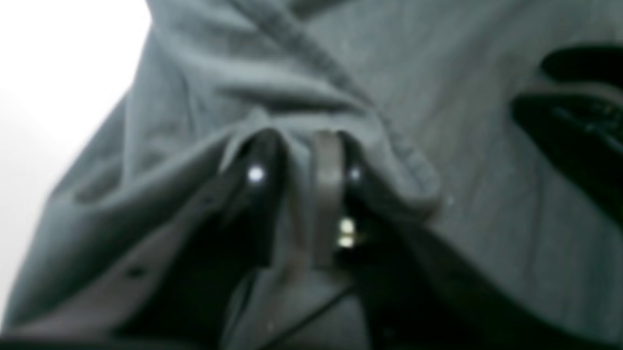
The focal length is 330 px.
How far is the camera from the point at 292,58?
0.133 metres

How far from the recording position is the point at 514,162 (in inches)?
5.91

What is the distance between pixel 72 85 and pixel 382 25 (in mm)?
138

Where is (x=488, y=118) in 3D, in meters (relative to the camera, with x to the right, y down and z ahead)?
(0.080, -0.026, 0.150)

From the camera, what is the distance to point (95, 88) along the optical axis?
0.135m

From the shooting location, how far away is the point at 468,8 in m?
0.154

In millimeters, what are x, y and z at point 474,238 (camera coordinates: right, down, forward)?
(71, 28, 146)

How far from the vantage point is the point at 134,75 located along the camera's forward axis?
12.5 cm

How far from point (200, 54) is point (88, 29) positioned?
0.182ft

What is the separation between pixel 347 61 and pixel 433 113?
0.045m

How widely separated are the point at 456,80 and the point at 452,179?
4.5cm

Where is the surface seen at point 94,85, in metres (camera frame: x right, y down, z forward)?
(-0.093, -0.039, 0.135)

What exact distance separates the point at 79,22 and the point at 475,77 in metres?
0.177

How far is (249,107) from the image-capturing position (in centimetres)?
12.7

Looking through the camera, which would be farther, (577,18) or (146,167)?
(577,18)

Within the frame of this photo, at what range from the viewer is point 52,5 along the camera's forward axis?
0.434 feet

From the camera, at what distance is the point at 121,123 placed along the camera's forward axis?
0.124m

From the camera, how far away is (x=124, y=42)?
0.137m

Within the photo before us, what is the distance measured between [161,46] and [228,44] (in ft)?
0.085
